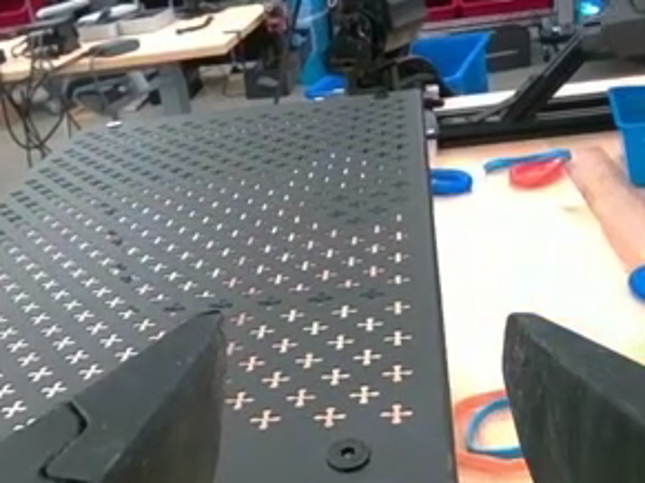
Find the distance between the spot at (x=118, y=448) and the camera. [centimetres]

About 6.6 centimetres from the camera.

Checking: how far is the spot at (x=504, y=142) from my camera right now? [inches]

The spot at (x=504, y=142) sits about 28.0 inches away.

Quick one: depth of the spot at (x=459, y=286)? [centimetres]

The camera is 48.2 centimetres from the spot at (x=459, y=286).

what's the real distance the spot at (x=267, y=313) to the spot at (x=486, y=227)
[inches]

Close to 14.5 inches.

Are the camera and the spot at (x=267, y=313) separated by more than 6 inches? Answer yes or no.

Yes.

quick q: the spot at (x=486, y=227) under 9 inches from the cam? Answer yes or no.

No.

